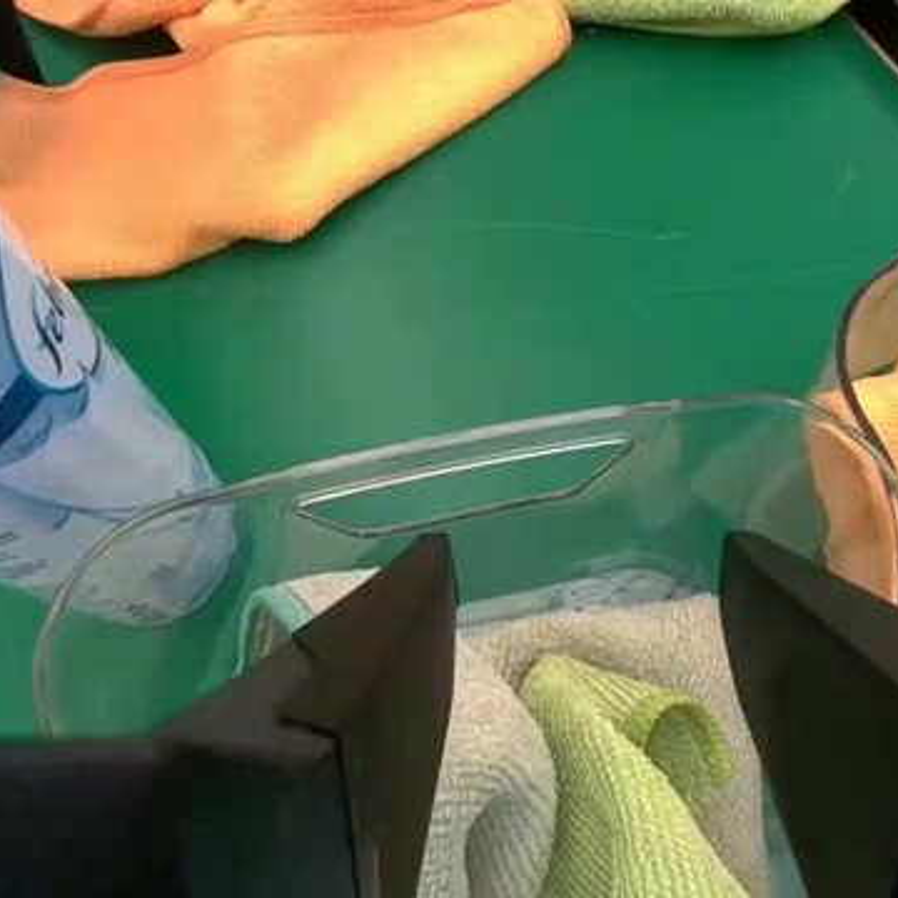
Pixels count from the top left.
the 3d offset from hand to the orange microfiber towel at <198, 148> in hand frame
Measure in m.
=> Left: 0.120 metres, up: 0.054 metres, forward: 0.205 metres
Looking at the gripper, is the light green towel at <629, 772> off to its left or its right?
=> Right
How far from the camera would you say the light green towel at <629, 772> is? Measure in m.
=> 0.145 metres
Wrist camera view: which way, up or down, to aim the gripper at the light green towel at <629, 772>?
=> Down
